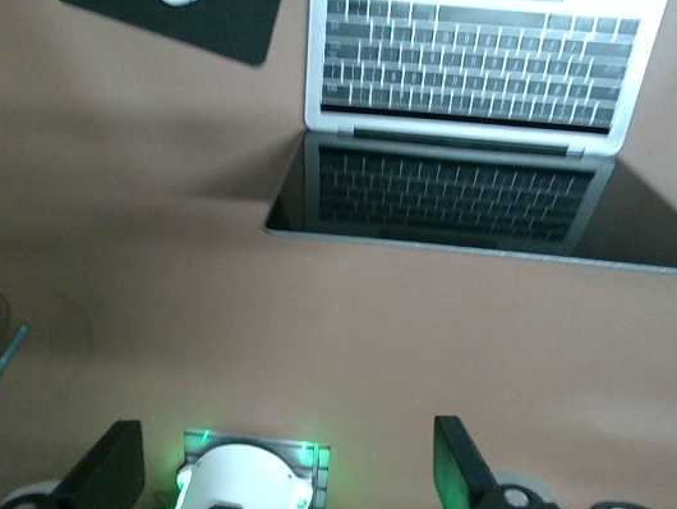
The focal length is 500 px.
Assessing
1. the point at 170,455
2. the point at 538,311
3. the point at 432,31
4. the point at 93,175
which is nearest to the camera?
the point at 432,31

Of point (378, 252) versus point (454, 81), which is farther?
point (378, 252)

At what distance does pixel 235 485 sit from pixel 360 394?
0.647ft

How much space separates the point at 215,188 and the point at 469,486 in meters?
0.448

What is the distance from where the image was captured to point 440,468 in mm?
145

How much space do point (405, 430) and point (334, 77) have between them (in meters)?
0.432

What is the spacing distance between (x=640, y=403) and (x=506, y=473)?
17.9cm

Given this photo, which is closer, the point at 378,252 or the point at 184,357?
the point at 378,252

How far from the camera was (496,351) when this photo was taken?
575mm

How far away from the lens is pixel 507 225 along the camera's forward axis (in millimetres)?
339

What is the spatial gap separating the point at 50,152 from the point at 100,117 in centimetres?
7.3

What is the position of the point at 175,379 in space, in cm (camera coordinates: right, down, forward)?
(-20.6, 15.7, 62.1)

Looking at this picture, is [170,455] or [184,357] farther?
[170,455]

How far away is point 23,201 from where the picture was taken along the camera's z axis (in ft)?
1.755

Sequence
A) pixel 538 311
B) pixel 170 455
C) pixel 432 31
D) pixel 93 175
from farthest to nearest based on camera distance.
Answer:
pixel 170 455 → pixel 538 311 → pixel 93 175 → pixel 432 31

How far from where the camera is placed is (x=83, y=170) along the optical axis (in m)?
0.516

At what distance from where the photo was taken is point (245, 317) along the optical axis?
57.8 centimetres

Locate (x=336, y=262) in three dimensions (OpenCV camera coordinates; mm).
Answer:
(-3, 9, 543)

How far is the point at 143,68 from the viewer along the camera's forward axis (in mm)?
470

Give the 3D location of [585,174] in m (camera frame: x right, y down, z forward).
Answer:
(0.213, -0.069, 0.430)

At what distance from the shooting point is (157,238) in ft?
1.784

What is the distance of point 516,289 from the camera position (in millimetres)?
543

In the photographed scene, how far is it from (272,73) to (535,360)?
0.427 m
